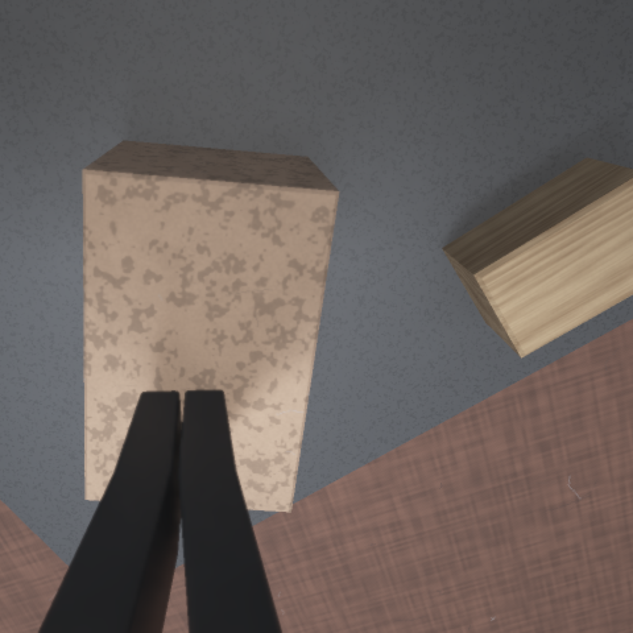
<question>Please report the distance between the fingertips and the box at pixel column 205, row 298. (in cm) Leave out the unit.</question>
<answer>3.0</answer>
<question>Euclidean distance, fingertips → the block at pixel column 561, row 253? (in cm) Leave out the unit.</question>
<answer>11.0</answer>
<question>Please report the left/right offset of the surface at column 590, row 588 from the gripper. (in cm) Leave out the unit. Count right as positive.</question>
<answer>15.7</answer>
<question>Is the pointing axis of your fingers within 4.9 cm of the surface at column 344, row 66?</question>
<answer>No</answer>
